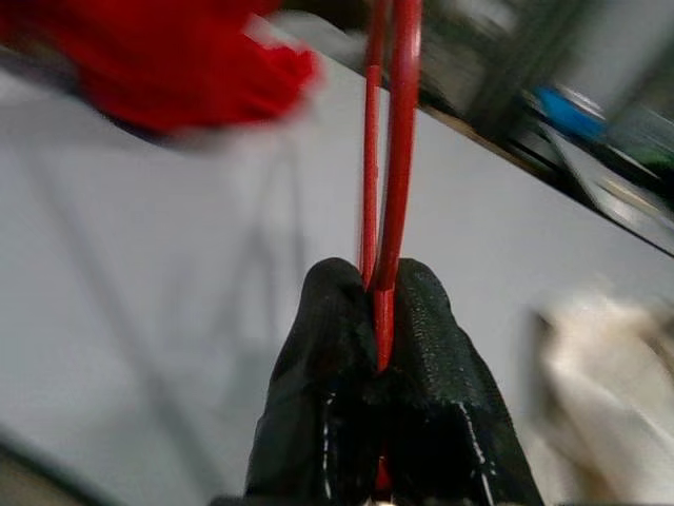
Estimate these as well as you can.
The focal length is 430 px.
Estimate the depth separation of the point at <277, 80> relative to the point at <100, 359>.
The gap is 8.9 inches.
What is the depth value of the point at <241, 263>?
Depth: 9.2 inches.
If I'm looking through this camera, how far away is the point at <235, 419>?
The camera is 6.6 inches from the point at <235, 419>.
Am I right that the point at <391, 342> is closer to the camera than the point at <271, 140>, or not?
Yes.
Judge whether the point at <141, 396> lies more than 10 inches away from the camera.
No.
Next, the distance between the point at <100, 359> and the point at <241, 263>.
Around 3.5 inches, point to point.
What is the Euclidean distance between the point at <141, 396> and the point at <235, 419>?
1.4 inches or so.
